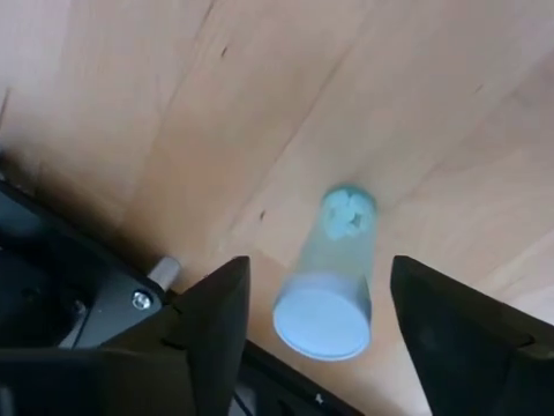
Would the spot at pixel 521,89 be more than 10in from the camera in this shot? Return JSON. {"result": false}
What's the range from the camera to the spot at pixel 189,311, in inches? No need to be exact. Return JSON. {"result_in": 3}
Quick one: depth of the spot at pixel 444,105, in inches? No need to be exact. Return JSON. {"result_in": 5}
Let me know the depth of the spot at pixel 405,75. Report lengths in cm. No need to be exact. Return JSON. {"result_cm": 12}
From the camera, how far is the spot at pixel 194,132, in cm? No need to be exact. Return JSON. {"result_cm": 15}
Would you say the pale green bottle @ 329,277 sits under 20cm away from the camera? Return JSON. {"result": true}
